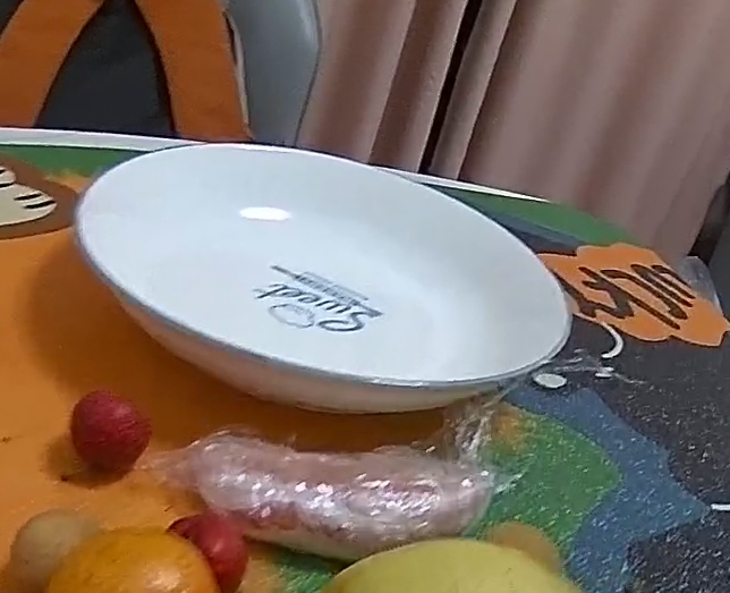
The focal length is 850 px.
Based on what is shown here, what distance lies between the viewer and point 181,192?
0.389 metres

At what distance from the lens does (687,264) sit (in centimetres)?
205.2

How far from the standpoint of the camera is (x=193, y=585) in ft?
0.591

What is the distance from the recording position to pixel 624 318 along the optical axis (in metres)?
0.469

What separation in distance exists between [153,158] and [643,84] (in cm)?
168.4

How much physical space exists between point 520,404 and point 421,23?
1405 millimetres

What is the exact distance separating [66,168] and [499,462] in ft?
0.977

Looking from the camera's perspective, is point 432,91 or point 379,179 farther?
point 432,91

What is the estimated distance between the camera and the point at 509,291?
1.252 ft

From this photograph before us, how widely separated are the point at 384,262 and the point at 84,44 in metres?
0.468

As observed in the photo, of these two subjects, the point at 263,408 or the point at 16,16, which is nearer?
the point at 263,408

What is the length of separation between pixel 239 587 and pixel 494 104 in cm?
163.8

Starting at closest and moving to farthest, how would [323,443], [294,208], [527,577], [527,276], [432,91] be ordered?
[527,577] → [323,443] → [527,276] → [294,208] → [432,91]

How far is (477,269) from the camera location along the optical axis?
401 mm

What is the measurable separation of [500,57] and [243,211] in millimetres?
1428

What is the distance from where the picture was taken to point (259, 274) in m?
0.379

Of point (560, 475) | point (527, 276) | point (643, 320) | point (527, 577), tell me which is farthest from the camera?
point (643, 320)

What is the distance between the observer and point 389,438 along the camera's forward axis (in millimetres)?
303

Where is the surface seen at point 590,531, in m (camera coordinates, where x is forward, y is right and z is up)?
(0.291, 0.083, -0.083)

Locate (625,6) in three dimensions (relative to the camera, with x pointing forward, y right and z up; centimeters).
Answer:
(171.1, 55.1, 65.5)

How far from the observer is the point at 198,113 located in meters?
0.738

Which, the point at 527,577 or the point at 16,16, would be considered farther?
the point at 16,16

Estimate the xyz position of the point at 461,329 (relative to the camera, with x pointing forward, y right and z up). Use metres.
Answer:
(0.372, 0.043, -0.014)
